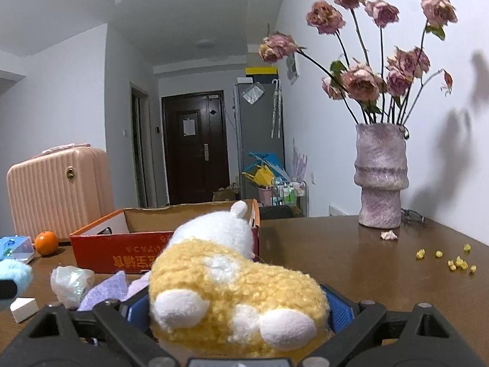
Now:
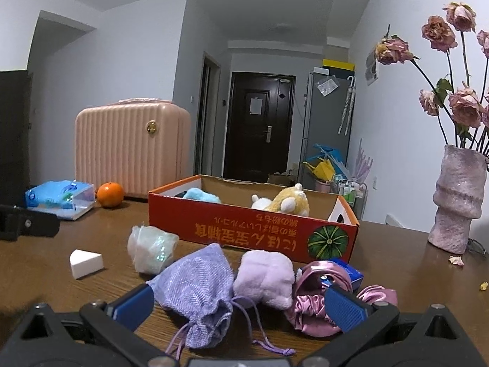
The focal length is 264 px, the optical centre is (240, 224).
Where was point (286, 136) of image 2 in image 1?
[223, 150]
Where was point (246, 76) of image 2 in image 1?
[175, 99]
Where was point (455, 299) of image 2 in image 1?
[384, 275]
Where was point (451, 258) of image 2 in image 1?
[383, 234]
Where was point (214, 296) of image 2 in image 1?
hidden
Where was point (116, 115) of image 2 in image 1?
[39, 167]
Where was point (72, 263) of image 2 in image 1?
[12, 310]
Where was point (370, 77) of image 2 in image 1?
[292, 76]
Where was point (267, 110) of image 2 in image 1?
[200, 129]
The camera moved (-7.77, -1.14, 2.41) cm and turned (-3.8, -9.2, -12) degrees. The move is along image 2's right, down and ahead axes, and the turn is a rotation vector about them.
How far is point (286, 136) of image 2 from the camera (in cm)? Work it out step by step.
Match in image 1: (223, 150)
Lens distortion: too large to triangulate
Depth ≈ 454.6 cm
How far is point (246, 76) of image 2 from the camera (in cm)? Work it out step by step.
Match in image 1: (175, 99)
Lens distortion: too large to triangulate
Depth ≈ 429.7 cm
